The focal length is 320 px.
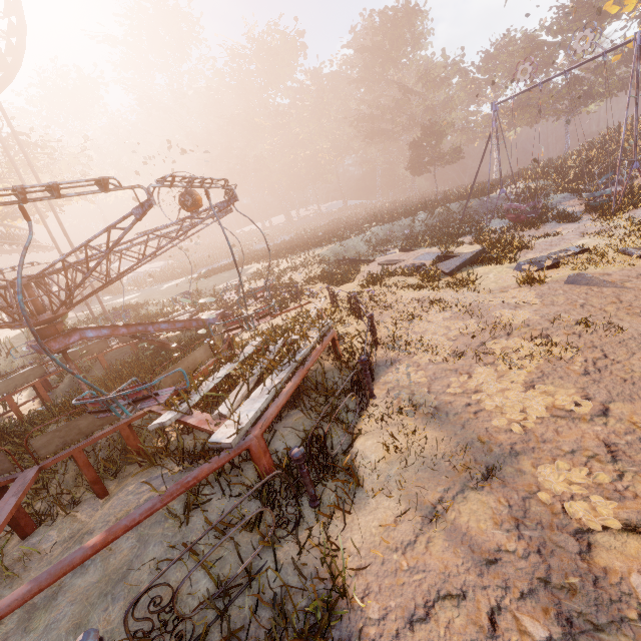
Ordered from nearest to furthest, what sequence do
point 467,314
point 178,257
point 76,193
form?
point 76,193 → point 467,314 → point 178,257

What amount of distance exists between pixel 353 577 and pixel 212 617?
140 centimetres

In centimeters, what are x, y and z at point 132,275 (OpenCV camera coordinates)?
(-2232, -530, 3809)

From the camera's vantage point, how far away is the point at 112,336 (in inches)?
323

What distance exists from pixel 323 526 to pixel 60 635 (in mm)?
2869

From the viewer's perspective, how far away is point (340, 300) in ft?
35.8

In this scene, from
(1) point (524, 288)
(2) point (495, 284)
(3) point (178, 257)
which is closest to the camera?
(1) point (524, 288)

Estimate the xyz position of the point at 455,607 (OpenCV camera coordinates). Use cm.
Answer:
(101, 216, 241)

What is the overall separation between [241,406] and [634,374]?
519cm

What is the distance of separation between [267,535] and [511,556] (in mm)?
2155

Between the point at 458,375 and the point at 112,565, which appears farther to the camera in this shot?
the point at 458,375

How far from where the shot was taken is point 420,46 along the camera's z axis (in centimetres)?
4962

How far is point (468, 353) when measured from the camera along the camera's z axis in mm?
5672

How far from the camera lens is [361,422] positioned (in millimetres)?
4723

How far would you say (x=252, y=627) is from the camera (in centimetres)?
275

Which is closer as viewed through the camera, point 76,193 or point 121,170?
point 76,193

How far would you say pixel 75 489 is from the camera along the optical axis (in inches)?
220

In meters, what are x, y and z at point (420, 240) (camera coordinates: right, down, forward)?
(5.82, -4.65, 18.72)

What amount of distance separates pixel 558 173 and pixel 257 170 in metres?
45.4

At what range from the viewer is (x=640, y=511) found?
266 centimetres

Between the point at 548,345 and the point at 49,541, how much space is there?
820cm

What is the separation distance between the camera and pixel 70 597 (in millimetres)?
3570
